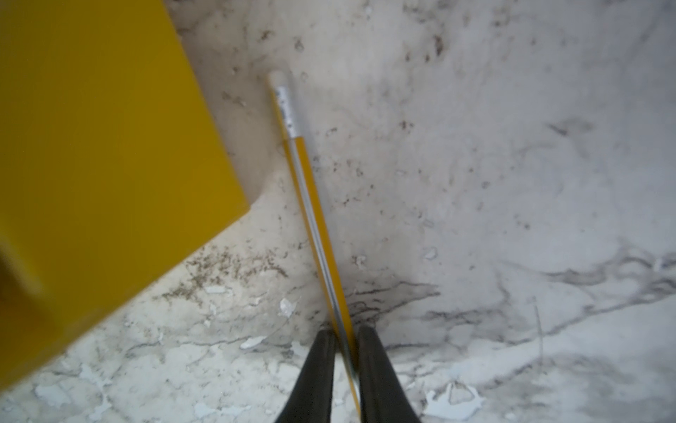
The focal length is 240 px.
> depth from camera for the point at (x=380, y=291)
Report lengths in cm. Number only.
9.2
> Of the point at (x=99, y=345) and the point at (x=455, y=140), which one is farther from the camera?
point at (x=99, y=345)
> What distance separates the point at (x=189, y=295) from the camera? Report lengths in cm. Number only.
9.6
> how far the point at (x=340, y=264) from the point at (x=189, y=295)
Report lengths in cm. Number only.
6.3
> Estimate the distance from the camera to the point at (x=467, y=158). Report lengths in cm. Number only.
8.0
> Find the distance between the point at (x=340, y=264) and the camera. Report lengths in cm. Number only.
9.0
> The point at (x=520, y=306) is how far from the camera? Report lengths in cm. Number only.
9.2
